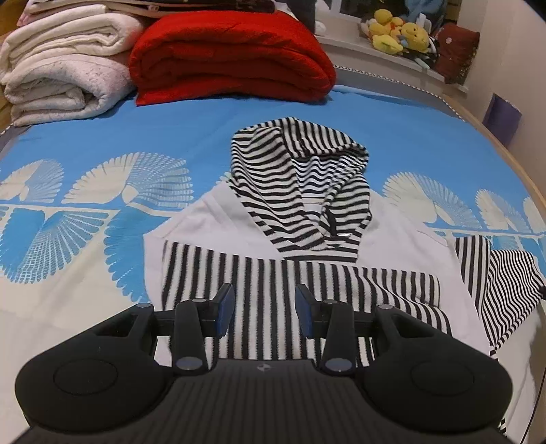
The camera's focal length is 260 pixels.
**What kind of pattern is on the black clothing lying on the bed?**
It has a small, light-coloured pattern repeated all over the black fabric.

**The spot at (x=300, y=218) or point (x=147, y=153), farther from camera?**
point (x=147, y=153)

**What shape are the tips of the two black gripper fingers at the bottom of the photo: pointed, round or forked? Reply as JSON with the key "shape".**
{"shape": "pointed"}

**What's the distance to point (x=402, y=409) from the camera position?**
around 4.0 centimetres

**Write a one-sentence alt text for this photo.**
A black robotic gripper reaches over a bed where black patterned clothing is spread out, with folded bedding and a red pillow-like bundle behind.

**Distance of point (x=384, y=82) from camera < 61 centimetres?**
no

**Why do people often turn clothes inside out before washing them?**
It helps protect the outer side from fading and rubbing in the wash.

